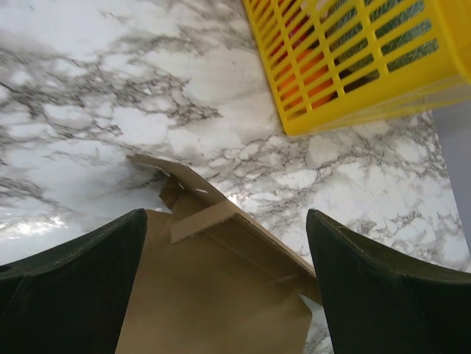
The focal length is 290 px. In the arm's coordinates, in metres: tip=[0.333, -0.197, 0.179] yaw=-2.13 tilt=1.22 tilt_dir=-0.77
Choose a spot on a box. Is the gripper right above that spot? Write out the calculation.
Box: pixel (218, 287)
Spot straight below the gripper: (149, 240)
Error right in the image ≈ 0.076 m
Error up in the image ≈ -0.047 m
Image right, in the arm's axes = (cos(yaw), sin(yaw)) = (cos(-2.13), sin(-2.13)) = (-0.531, -0.848)
Image up, in the arm's axes = (-sin(yaw), cos(yaw)) = (0.848, -0.531)
Move = error right × image right + error up × image up = 0.076 × (-0.531, -0.848) + (-0.047) × (0.848, -0.531) = (-0.080, -0.039) m
Target = tip + move = (0.333, -0.197) + (-0.080, -0.039) = (0.253, -0.236) m
Length of the move = √((-0.080)² + (-0.039)²) = 0.089 m
Lined up (within 0.02 m)? 0.089 ≥ 0.02, so no
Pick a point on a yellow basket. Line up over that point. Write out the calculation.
Yellow basket: pixel (347, 62)
Spot straight below the gripper: (149, 240)
Error right in the image ≈ 0.141 m
Error up in the image ≈ 0.164 m
Image right, in the arm's axes = (cos(yaw), sin(yaw)) = (cos(-2.13), sin(-2.13)) = (-0.531, -0.848)
Image up, in the arm's axes = (-sin(yaw), cos(yaw)) = (0.848, -0.531)
Move = error right × image right + error up × image up = 0.141 × (-0.531, -0.848) + 0.164 × (0.848, -0.531) = (0.064, -0.207) m
Target = tip + move = (0.333, -0.197) + (0.064, -0.207) = (0.397, -0.404) m
Length of the move = √(0.064² + (-0.207)²) = 0.217 m
Lined up to begin with (within 0.02 m)? 0.217 ≥ 0.02, so no
